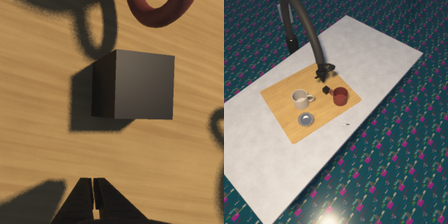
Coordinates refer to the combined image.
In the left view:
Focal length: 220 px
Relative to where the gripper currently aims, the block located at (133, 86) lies 0.022m to the right and 0.048m up.
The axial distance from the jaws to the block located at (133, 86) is 0.016m.
